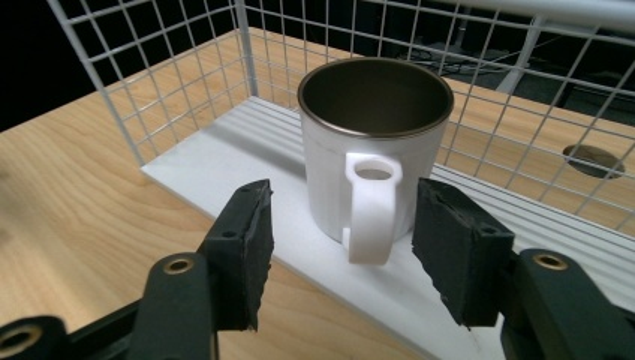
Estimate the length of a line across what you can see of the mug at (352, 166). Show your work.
Real size ≈ 12.8 cm
Opposite edges: (329, 236), (388, 59)
Size in the image = sqrt((388 - 329)^2 + (236 - 59)^2) = 187 px
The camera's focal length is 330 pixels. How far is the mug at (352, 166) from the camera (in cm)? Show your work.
Depth = focal length * real size / size in the image = 330 * 12.8 / 187 = 22.6 cm
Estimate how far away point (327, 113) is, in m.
0.232
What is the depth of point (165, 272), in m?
0.062
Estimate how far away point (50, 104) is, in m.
0.614
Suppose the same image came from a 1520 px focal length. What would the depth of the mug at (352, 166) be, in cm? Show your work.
Depth = focal length * real size / size in the image = 1520 * 12.8 / 187 = 104.0 cm
